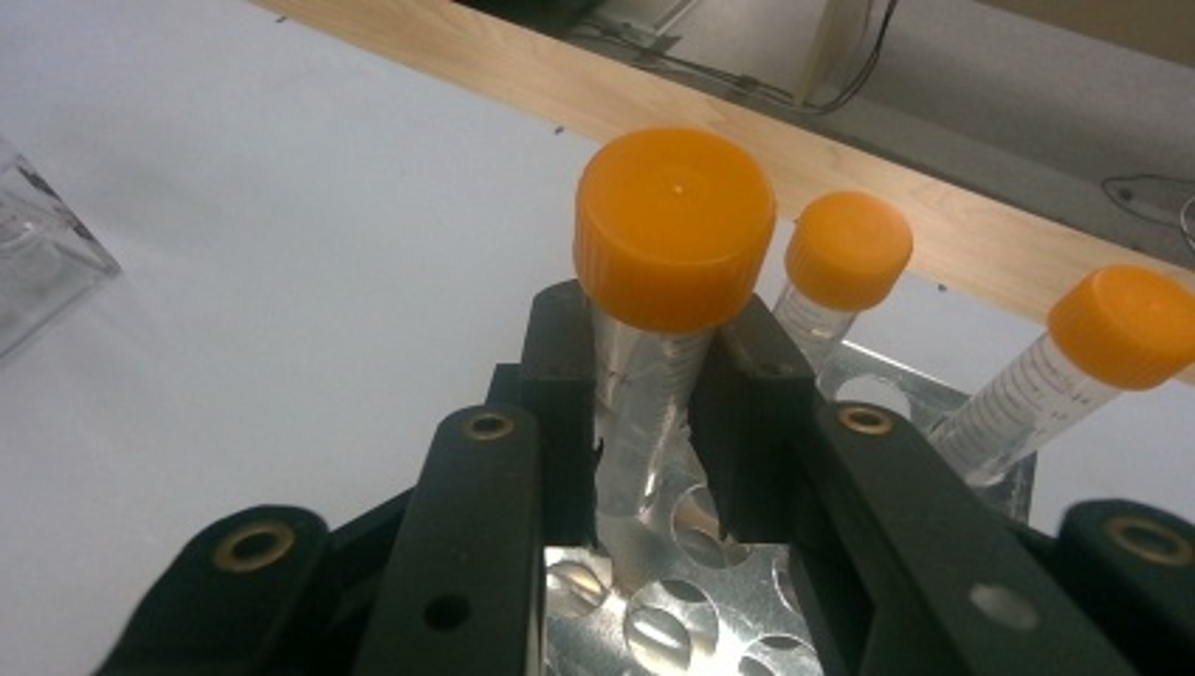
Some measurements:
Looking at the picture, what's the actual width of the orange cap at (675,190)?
0.017m
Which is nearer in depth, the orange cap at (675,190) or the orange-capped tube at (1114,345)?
The orange cap
